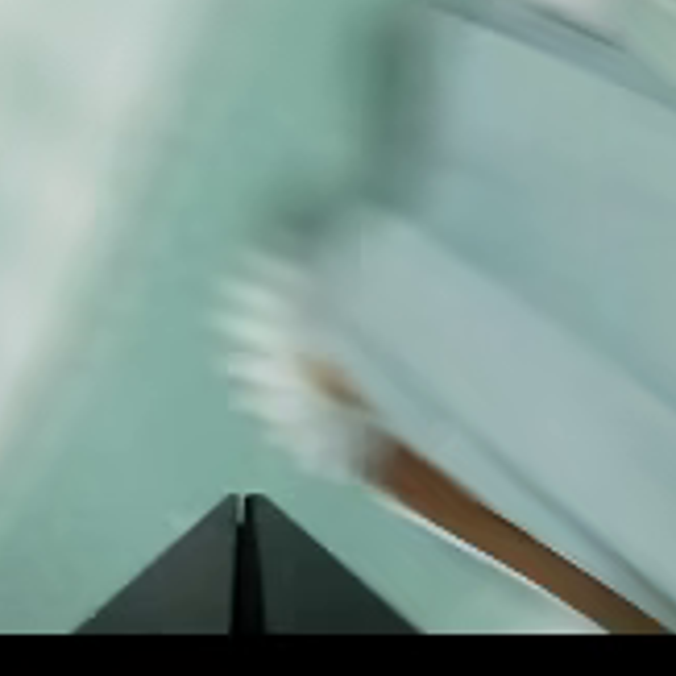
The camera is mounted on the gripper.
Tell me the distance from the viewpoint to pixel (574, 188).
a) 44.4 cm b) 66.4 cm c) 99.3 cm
a
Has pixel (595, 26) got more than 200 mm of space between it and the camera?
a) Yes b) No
a
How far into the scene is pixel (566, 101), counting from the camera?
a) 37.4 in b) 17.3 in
b
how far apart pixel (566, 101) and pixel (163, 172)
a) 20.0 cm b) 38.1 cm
a
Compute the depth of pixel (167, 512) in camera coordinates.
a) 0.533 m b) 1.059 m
a
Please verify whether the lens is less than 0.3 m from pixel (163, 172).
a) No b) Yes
a
